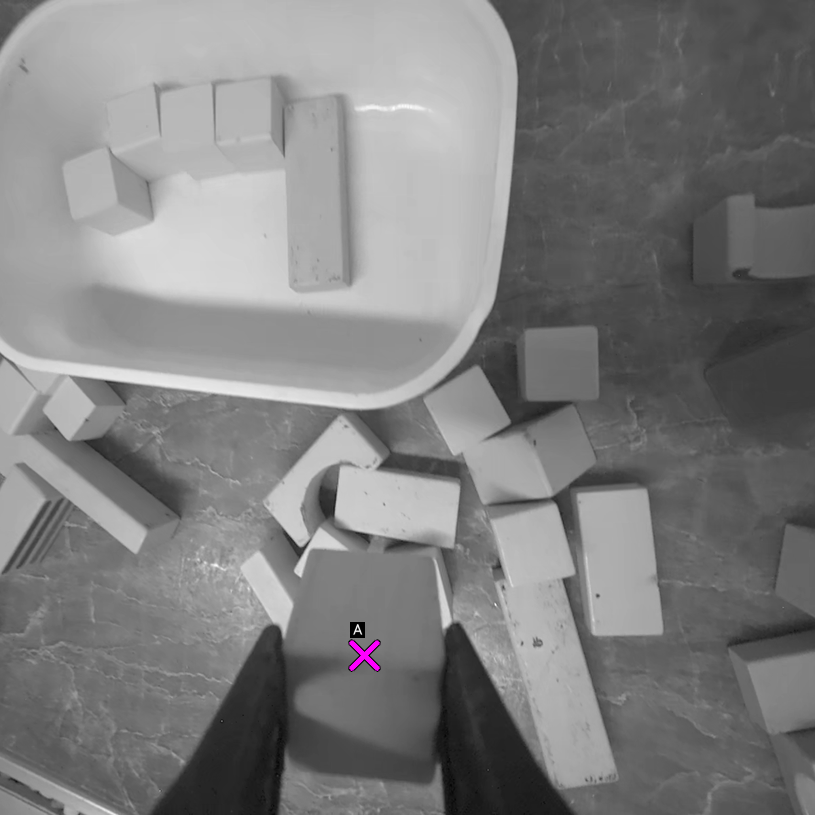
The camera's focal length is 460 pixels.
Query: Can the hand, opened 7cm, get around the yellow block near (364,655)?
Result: Yes
